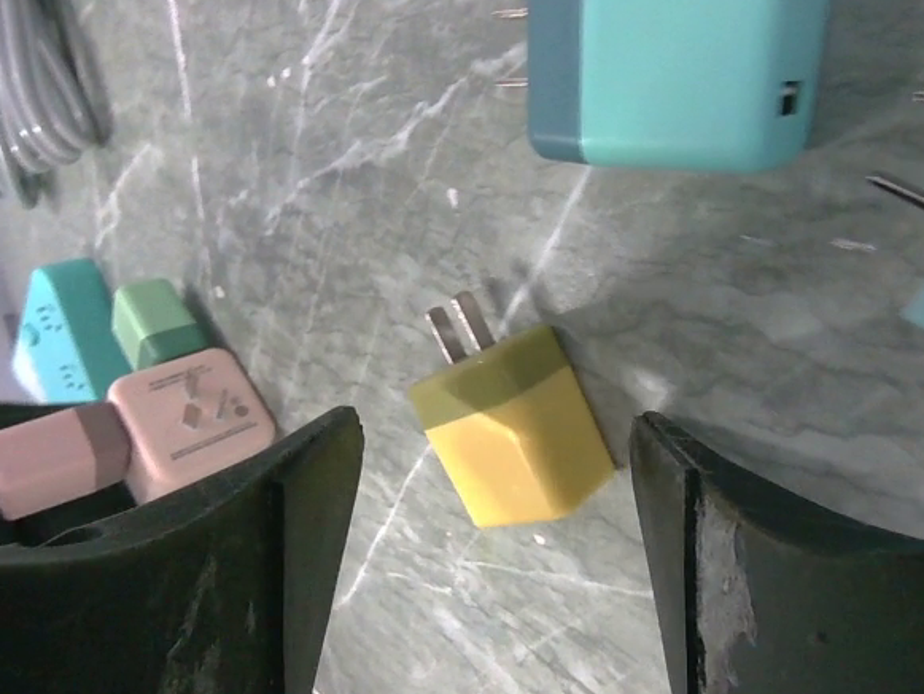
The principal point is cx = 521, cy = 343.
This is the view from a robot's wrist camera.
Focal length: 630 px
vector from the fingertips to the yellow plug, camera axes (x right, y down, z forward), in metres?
0.001, 0.003, -0.001
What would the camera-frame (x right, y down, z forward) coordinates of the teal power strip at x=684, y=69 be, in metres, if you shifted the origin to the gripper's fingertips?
0.028, -0.059, -0.054
